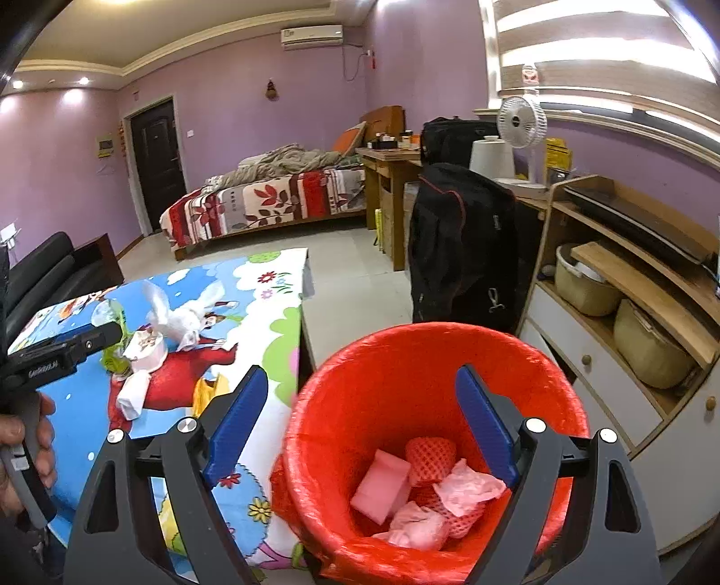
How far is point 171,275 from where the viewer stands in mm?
564

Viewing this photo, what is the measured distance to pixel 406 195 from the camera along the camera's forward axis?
1368 millimetres

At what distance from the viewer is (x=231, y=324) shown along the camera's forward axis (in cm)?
38.7

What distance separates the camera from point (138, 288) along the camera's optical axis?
529 millimetres

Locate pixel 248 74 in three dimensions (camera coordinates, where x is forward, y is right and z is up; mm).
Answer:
(2509, -1483, 2896)

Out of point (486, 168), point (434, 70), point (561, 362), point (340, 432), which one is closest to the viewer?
point (340, 432)

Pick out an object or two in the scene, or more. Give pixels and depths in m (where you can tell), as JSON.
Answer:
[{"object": "bed", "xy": [270, 203], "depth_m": 2.125}, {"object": "black bag", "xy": [459, 243], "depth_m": 0.671}, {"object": "red-lined bin", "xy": [432, 360], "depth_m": 0.307}, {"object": "black sofa", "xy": [50, 279]}]

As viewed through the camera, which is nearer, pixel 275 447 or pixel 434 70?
pixel 275 447

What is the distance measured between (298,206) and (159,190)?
2823 mm

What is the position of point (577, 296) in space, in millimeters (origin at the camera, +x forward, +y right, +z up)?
(467, 464, 1)

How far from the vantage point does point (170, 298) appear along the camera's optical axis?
1.544ft

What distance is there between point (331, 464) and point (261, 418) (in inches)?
3.46

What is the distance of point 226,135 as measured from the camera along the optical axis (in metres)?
2.904

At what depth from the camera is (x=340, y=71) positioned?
270.9cm

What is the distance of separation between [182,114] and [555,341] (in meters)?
4.415

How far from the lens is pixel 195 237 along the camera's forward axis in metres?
2.109

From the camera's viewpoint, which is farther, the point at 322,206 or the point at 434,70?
the point at 322,206

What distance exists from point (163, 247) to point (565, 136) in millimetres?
3766
